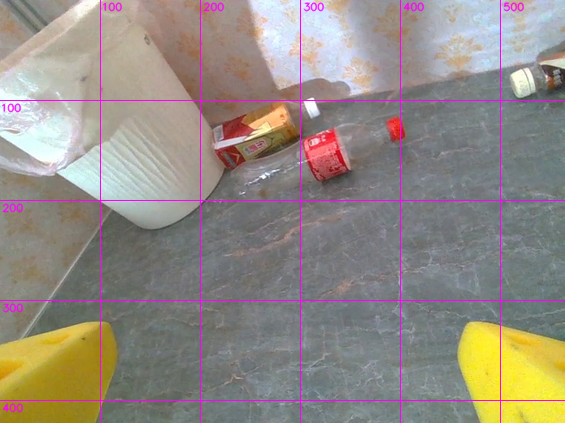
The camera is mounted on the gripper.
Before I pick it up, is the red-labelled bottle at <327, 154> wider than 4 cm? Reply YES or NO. YES.
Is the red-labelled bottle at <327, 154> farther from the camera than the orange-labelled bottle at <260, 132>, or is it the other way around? The orange-labelled bottle.
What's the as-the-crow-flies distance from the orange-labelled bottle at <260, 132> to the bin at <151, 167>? ~17.4 cm.
